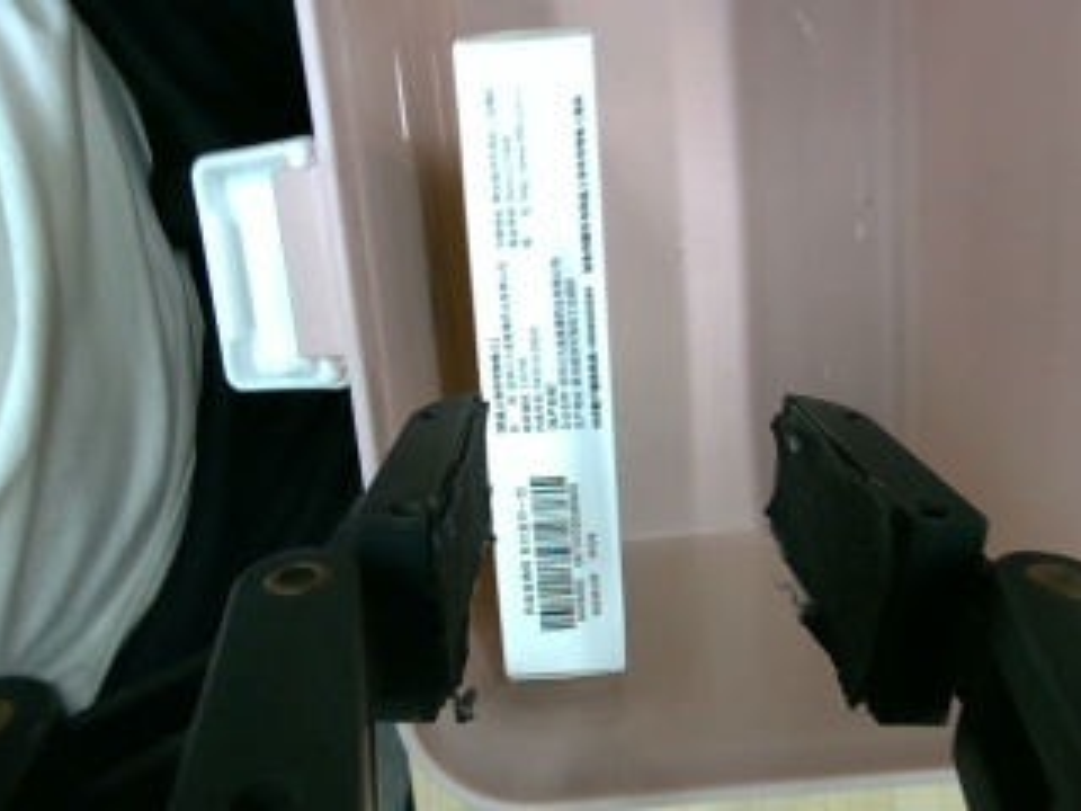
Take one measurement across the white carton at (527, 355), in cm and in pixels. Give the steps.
True size ~ 2.8 cm
Edges: (476, 359), (608, 351)
Apparent size = sqrt((608 - 476)**2 + (359 - 351)**2) = 132 px
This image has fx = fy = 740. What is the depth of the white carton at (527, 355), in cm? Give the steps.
Distance = focal length * true size / apparent size = 740 * 2.8 / 132 = 15.7 cm
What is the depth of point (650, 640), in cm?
19.6
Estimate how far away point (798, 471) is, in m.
0.095
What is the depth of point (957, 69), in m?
0.210
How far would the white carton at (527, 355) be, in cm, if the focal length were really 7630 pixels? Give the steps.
Distance = focal length * true size / apparent size = 7630 * 2.8 / 132 = 161.8 cm
